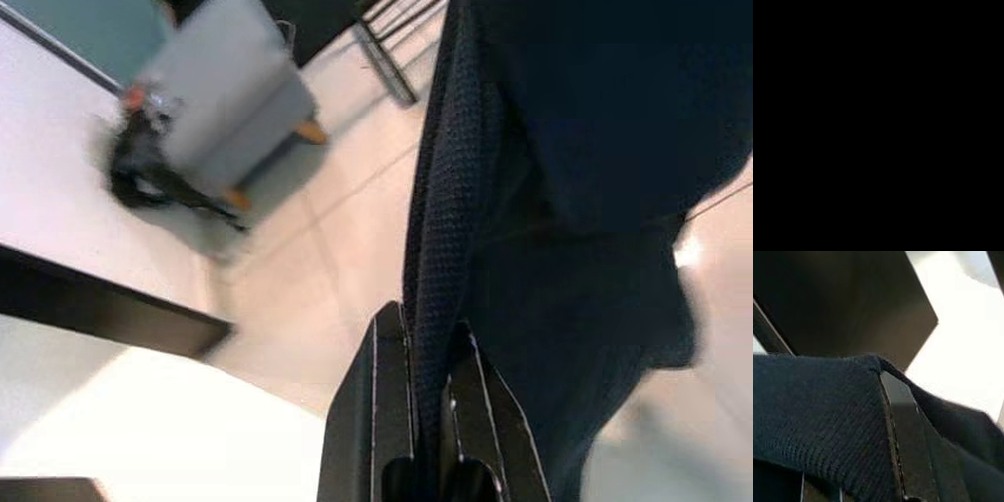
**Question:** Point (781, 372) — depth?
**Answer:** 9.6 cm

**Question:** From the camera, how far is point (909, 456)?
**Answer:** 7.2 cm

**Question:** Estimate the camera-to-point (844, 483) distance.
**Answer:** 6.8 cm

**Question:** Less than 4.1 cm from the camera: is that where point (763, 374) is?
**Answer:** nope

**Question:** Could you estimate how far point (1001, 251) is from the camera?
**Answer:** 115.0 cm

